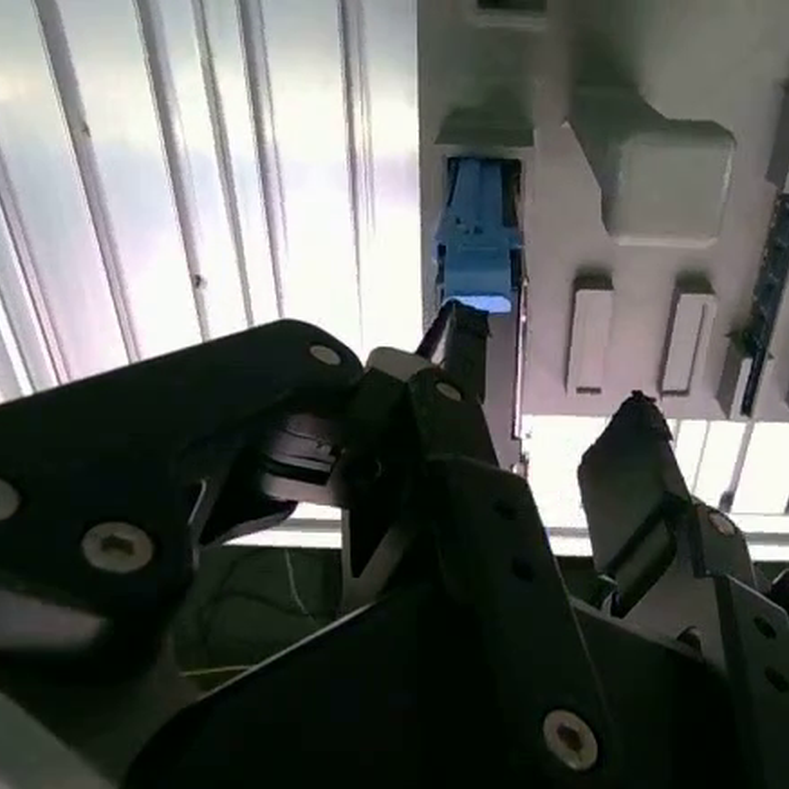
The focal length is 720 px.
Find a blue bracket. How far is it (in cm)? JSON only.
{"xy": [477, 235], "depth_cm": 19.3}
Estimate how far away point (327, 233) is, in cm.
33.0
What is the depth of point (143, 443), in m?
0.076
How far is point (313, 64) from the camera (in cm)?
29.1
